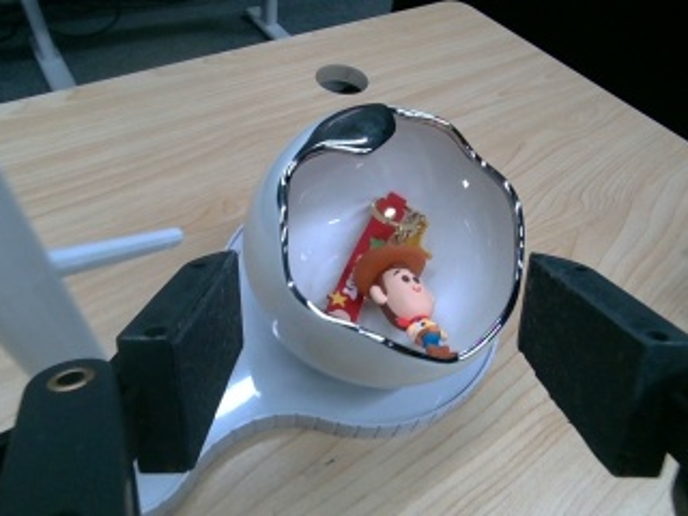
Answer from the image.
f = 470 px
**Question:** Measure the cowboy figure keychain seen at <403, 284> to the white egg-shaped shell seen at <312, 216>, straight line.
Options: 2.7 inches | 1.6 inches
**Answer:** 2.7 inches

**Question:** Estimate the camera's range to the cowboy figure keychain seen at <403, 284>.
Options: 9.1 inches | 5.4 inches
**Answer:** 9.1 inches

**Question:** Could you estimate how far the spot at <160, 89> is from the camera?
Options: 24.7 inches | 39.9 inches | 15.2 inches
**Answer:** 15.2 inches

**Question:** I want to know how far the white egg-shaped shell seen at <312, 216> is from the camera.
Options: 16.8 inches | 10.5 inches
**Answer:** 10.5 inches

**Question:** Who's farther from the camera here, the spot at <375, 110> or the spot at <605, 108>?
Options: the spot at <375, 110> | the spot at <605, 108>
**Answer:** the spot at <605, 108>

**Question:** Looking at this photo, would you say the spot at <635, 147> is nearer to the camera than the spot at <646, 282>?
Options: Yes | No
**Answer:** No

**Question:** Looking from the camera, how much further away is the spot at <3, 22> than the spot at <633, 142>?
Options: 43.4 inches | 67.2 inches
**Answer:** 43.4 inches

